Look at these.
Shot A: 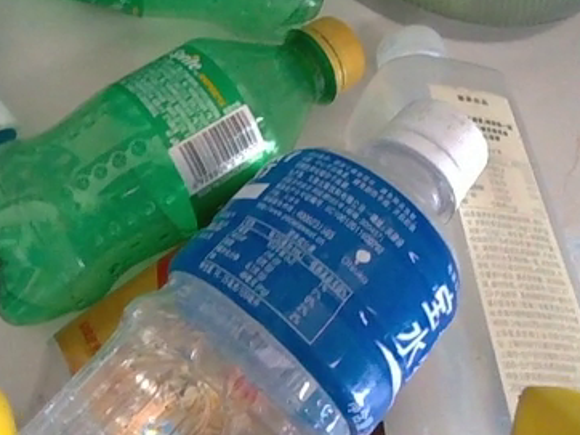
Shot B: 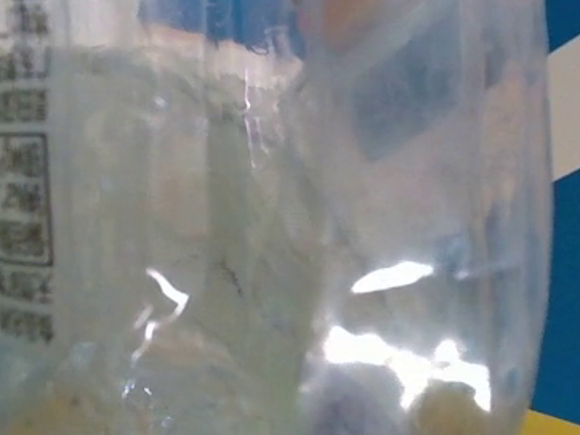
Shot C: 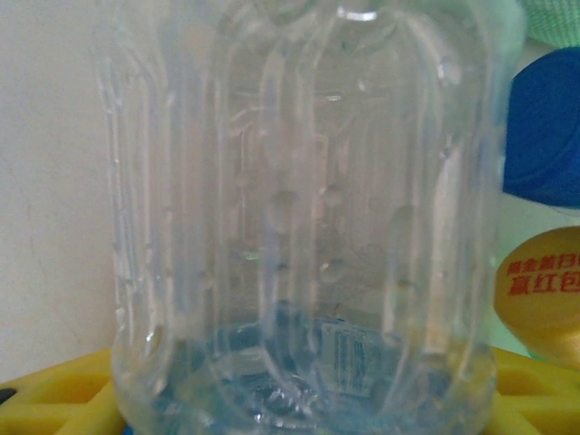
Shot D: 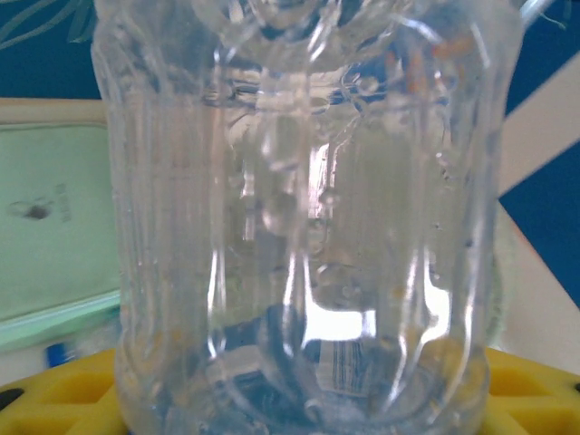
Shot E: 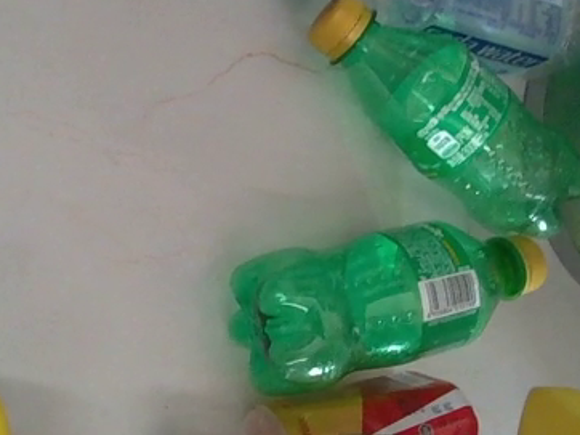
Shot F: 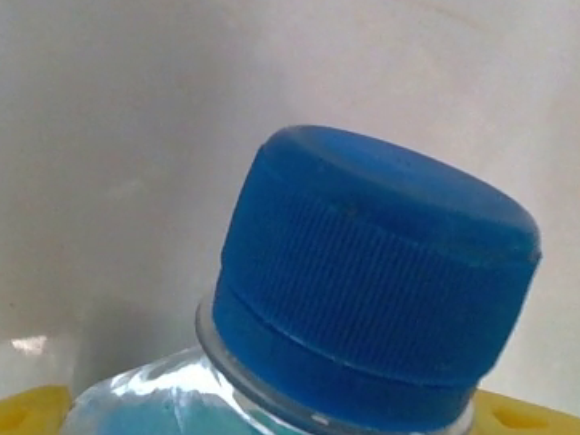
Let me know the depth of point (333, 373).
About 0.066 m.
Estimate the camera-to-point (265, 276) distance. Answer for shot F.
0.068 m, roughly.
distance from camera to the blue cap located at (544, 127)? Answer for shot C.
That's 0.072 m.
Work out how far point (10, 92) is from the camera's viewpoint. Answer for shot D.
About 0.411 m from the camera.
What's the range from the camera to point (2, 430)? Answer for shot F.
0.078 m, roughly.
